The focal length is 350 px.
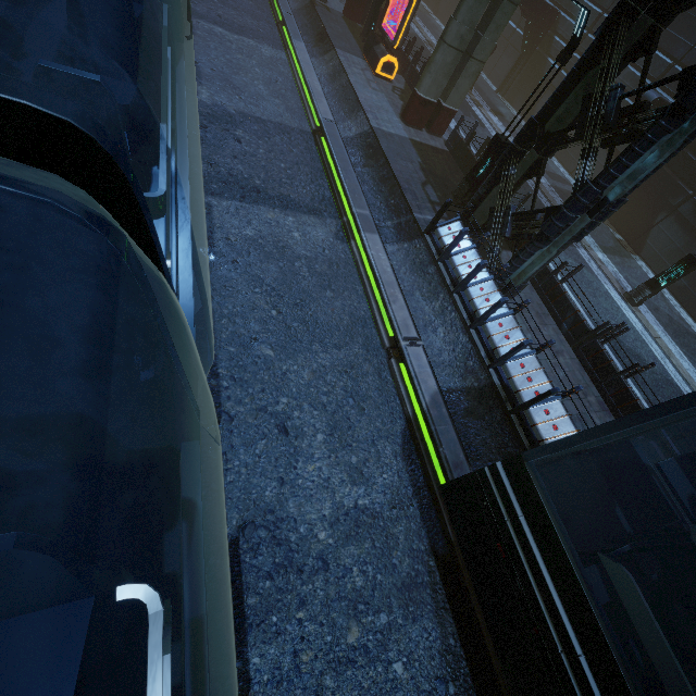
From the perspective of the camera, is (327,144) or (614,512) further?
(327,144)

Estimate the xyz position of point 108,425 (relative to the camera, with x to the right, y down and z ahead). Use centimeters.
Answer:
(-177, 57, 257)

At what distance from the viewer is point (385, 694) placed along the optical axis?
542cm

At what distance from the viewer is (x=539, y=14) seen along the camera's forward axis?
21.5m

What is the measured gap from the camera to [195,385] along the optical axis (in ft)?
10.9

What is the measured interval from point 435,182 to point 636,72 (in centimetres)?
1503

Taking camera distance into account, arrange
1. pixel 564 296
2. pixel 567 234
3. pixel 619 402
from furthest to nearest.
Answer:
pixel 564 296
pixel 619 402
pixel 567 234

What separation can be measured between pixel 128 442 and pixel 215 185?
9188mm

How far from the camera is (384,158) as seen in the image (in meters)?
12.9

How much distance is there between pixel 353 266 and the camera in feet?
34.5

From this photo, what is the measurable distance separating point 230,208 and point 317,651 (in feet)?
33.1

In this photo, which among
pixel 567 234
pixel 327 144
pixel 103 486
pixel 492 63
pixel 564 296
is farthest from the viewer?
pixel 492 63

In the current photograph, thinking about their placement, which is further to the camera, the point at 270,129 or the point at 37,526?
the point at 270,129

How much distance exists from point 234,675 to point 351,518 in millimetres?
2767

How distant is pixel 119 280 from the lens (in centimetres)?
142

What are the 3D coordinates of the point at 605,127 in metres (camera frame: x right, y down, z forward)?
(5.44, -4.66, 7.37)

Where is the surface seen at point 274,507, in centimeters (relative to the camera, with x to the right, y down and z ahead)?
(-131, 284, 620)

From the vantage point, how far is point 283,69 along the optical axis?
15930mm

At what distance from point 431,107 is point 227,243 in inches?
450

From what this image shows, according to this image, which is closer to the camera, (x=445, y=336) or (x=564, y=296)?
(x=445, y=336)

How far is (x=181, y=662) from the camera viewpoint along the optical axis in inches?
119

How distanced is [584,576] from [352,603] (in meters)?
3.65

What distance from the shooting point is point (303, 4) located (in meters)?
20.0
